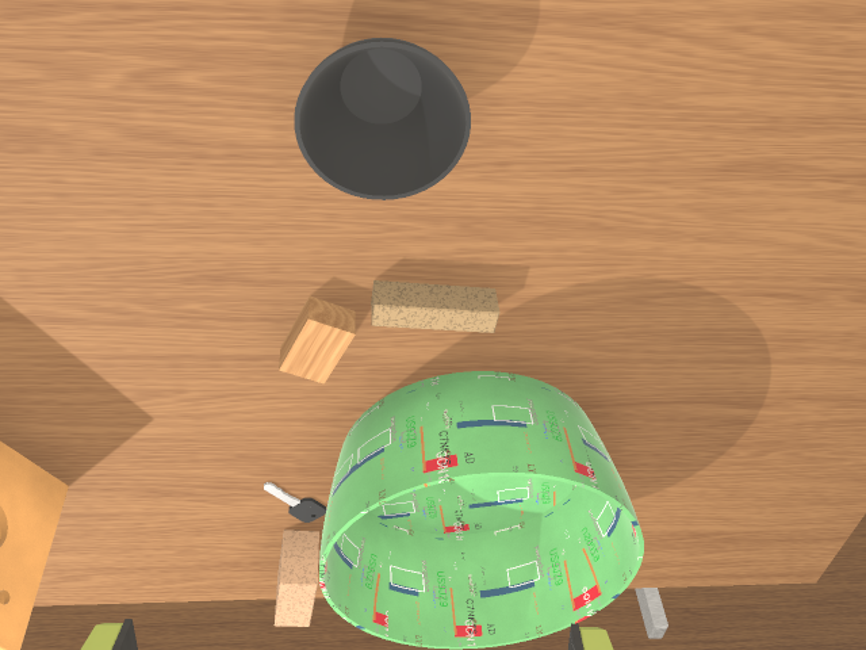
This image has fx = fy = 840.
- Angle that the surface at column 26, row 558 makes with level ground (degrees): 90
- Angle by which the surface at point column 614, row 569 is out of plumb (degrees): 4
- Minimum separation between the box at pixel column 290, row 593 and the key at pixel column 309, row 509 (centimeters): 1.5
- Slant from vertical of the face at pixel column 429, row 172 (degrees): 17
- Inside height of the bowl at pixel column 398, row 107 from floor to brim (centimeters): 3.7
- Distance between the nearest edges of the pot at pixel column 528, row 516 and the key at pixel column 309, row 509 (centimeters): 2.4
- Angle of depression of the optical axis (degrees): 47
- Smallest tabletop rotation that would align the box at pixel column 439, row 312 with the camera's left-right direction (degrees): 8
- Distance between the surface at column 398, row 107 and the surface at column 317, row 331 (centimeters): 14.3
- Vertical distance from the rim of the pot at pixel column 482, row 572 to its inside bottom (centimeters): 8.8
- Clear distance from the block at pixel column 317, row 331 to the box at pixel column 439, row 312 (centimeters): 1.3
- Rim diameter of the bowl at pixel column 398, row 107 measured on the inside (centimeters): 7.5
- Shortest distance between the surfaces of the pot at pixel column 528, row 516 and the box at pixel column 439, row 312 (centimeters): 5.0
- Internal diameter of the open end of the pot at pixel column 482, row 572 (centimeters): 20.5
